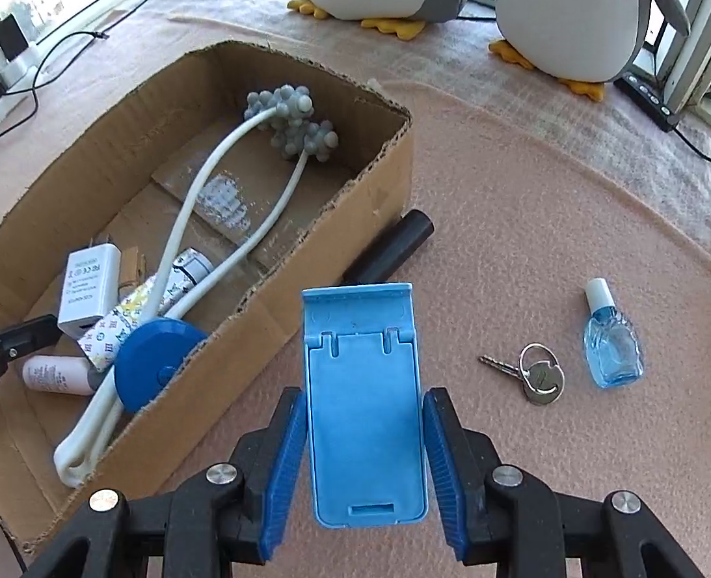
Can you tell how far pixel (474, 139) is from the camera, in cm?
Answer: It's about 24.1cm away.
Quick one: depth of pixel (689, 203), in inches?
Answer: Close to 8.5in.
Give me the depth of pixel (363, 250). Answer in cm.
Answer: It's 19.4cm away.
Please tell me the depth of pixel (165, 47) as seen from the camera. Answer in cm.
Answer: I'd estimate 34.4cm.
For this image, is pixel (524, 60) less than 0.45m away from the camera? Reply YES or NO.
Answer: YES
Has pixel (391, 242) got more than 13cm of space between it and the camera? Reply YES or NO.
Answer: YES
